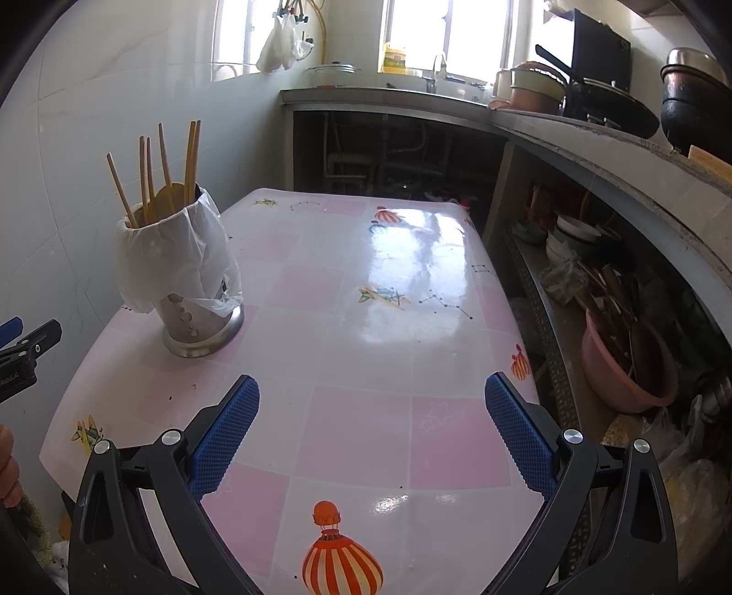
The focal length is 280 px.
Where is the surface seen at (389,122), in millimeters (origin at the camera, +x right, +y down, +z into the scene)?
(70, -834, 1124)

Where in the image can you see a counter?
[595, 142]

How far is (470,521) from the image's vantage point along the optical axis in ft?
0.563

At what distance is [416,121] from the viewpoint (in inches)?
45.72

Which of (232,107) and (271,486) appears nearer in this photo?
(271,486)

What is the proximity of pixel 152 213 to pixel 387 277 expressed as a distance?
0.332 meters

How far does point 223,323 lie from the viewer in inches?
11.82

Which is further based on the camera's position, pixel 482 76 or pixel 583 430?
pixel 482 76

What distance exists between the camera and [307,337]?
320mm

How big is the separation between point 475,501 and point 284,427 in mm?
185

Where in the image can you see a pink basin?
(627, 366)

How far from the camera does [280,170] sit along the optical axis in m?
1.222

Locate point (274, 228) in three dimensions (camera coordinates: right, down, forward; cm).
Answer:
(-19.7, -14.4, 51.9)

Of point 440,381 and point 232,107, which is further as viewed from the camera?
point 232,107

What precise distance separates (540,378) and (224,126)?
1.232 meters

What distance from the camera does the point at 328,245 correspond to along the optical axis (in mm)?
481

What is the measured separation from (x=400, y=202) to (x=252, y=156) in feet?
2.365

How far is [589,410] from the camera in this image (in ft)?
1.189

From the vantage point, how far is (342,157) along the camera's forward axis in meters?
1.612
